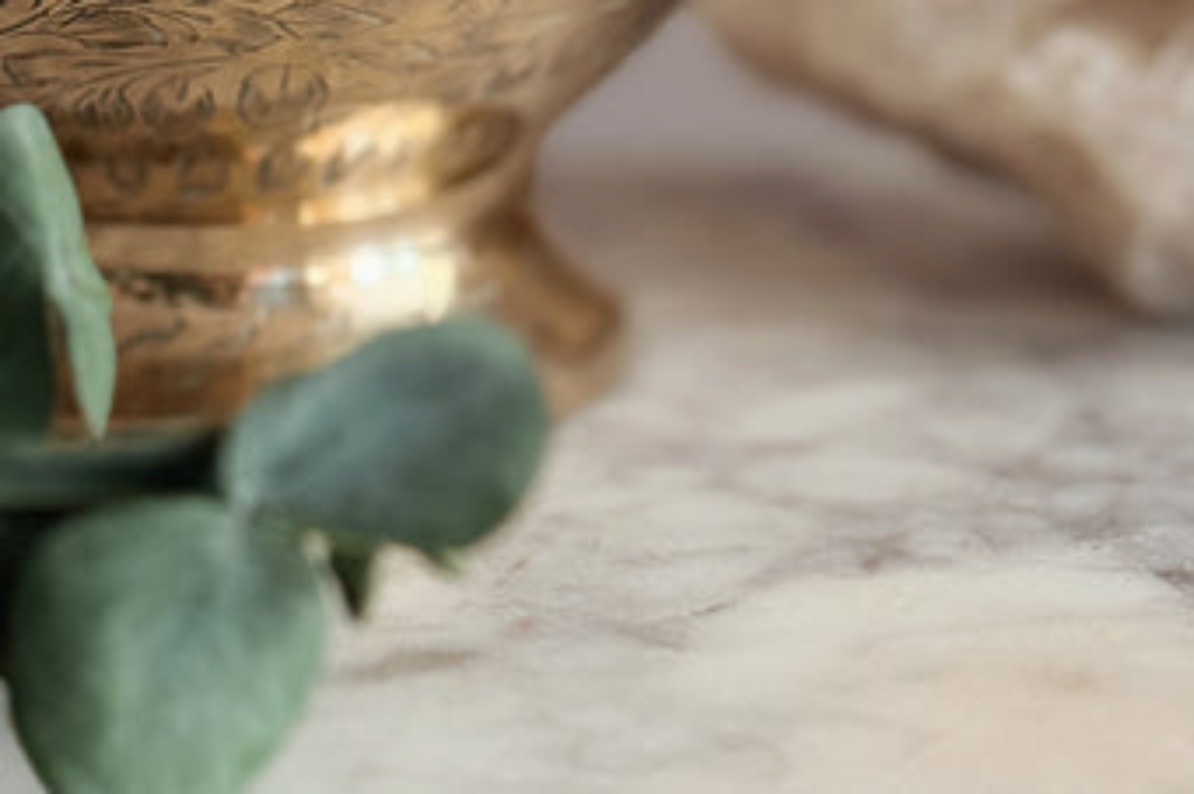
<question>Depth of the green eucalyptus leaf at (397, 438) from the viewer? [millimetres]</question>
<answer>334</answer>
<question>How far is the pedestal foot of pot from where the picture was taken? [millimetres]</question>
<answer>433</answer>
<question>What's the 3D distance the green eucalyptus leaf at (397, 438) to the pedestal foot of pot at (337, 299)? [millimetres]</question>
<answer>101</answer>
